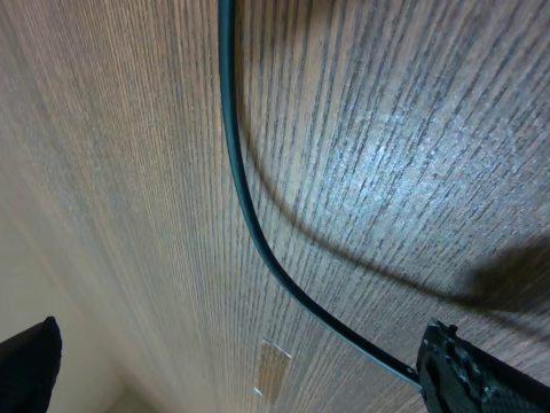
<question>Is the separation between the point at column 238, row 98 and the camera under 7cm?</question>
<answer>No</answer>
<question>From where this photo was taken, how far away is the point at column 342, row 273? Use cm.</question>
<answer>12.4</answer>
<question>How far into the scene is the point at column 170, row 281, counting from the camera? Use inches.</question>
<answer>8.9</answer>
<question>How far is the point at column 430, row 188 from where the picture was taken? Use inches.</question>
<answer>3.4</answer>
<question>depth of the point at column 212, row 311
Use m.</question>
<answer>0.214</answer>
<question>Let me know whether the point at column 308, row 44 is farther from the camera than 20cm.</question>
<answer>No</answer>
